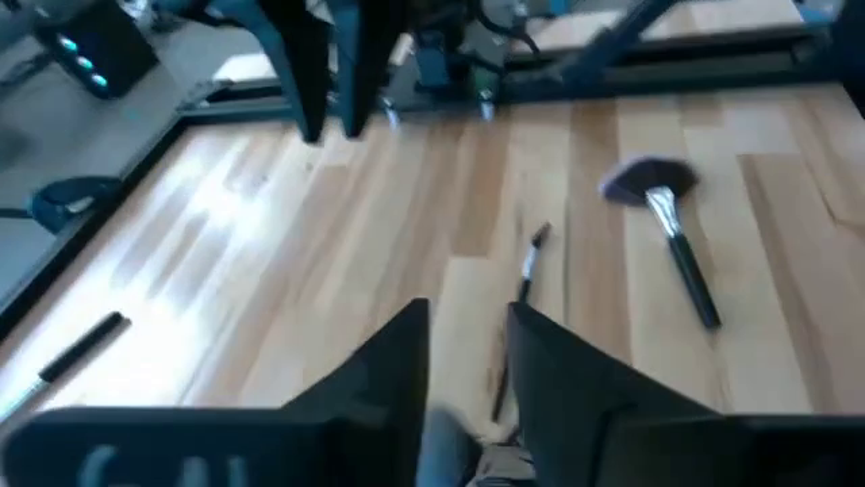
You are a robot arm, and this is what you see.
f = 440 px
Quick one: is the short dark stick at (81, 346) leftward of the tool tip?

Yes

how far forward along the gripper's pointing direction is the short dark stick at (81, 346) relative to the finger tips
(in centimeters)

Still 21.9 cm.

